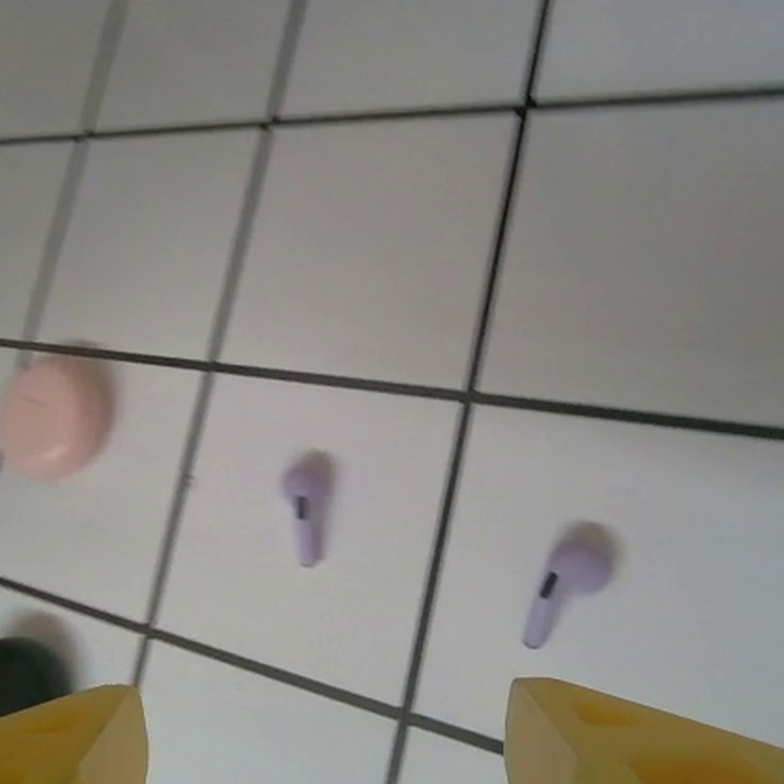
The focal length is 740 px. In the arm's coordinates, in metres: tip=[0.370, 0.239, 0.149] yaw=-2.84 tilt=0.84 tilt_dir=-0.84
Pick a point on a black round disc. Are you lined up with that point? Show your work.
Black round disc: pixel (15, 674)
Where the gripper would land, going straight down: (524, 683)
Error right in the image ≈ -0.183 m
Error up in the image ≈ 0.004 m
Image right, in the arm's axes = (cos(yaw), sin(yaw)) = (cos(-2.84), sin(-2.84)) = (-0.955, -0.297)
Image up, in the arm's axes = (-sin(yaw), cos(yaw)) = (0.297, -0.955)
Move = error right * image right + error up * image up = -0.183 * (-0.955, -0.297) + 0.004 * (0.297, -0.955) = (0.176, 0.051) m
Target = tip + move = (0.370, 0.239) + (0.176, 0.051) = (0.546, 0.290) m
Length of the move = sqrt(0.176^2 + 0.051^2) = 0.183 m
Lined up (within 0.02 m)? 0.183 >= 0.02, so no
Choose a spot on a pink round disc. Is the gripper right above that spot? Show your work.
Pink round disc: pixel (53, 425)
Where the gripper would land, going straight down: (524, 683)
Error right in the image ≈ -0.165 m
Error up in the image ≈ 0.096 m
Image right, in the arm's axes = (cos(yaw), sin(yaw)) = (cos(-2.84), sin(-2.84)) = (-0.955, -0.297)
Image up, in the arm's axes = (-sin(yaw), cos(yaw)) = (0.297, -0.955)
Move = error right * image right + error up * image up = -0.165 * (-0.955, -0.297) + 0.096 * (0.297, -0.955) = (0.186, -0.043) m
Target = tip + move = (0.370, 0.239) + (0.186, -0.043) = (0.556, 0.196) m
Length of the move = sqrt(0.186^2 + (-0.043)^2) = 0.191 m
Lined up (within 0.02 m)? 0.191 >= 0.02, so no
